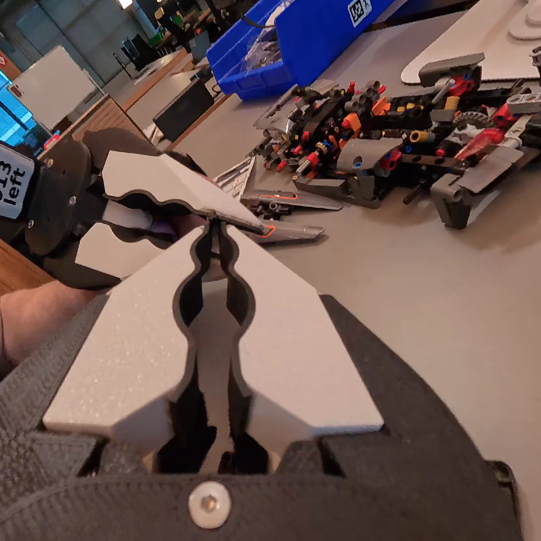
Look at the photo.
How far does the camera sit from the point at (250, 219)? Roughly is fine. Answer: around 15 cm
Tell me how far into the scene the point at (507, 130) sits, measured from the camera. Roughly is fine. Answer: around 25 cm
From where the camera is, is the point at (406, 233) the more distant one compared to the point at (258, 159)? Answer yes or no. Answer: no
